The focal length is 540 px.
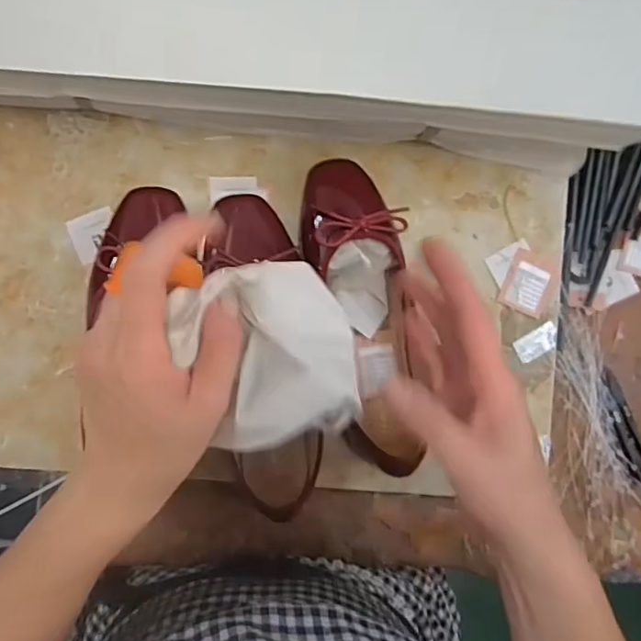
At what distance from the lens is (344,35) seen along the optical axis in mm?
494

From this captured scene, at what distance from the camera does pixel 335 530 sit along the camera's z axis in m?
0.433

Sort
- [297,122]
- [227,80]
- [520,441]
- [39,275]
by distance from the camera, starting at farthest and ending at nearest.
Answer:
[227,80] → [297,122] → [39,275] → [520,441]

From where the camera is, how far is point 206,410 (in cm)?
25.1

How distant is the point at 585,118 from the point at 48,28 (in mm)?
420

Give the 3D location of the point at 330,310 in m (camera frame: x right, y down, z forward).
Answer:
(0.004, -0.004, 0.278)

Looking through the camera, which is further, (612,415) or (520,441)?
(612,415)

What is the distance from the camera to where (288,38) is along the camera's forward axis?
493mm

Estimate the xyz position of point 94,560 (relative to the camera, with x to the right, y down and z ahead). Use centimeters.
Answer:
(-12.2, 13.0, 27.2)

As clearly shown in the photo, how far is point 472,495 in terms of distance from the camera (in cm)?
26.9

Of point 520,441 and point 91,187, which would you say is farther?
point 91,187

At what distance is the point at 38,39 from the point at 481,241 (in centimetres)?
39.3

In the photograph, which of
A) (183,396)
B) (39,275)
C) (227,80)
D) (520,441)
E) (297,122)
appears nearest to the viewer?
(183,396)

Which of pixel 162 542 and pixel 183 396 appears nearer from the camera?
pixel 183 396

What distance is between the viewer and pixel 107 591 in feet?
1.453

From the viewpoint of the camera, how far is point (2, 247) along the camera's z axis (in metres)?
0.396

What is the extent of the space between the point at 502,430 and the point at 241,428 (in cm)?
12.9

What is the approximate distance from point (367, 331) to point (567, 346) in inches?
7.30

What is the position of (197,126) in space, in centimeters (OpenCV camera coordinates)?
(-10.0, -15.5, 43.3)

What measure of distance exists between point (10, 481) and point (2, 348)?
10.6cm

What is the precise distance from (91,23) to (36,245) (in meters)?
0.190

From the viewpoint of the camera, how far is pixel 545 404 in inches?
18.56

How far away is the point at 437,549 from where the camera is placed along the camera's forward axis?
44.3cm
